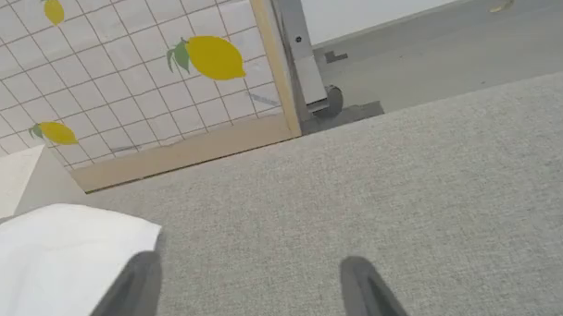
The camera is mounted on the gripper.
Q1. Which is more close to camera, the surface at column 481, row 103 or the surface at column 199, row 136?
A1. the surface at column 481, row 103

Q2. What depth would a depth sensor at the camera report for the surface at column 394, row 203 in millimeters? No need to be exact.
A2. approximately 240 mm

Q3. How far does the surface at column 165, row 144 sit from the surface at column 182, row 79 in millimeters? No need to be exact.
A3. approximately 145 mm

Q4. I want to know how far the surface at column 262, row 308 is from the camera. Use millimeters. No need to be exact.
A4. approximately 206 mm

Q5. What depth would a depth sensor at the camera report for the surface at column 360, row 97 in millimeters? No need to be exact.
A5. approximately 912 mm

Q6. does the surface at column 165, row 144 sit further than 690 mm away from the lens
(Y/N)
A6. Y

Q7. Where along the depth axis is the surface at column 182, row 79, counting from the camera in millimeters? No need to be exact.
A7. approximately 787 mm

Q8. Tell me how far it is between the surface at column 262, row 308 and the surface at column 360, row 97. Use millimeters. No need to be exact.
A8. approximately 746 mm

